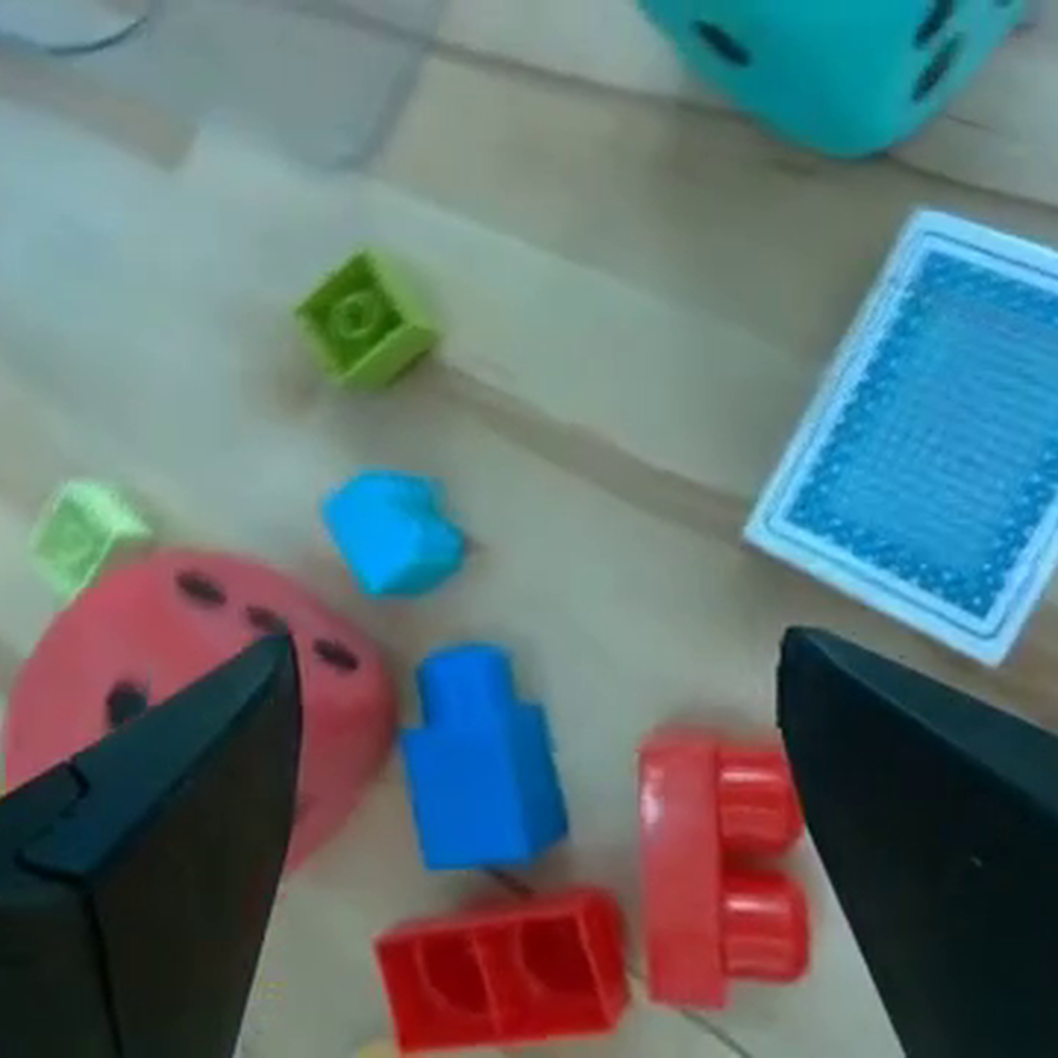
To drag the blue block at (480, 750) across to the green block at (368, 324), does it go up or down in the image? up
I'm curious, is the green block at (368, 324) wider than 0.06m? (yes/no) no
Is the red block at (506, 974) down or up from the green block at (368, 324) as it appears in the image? down
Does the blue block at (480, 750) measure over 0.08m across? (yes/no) no
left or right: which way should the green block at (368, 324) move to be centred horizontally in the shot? right
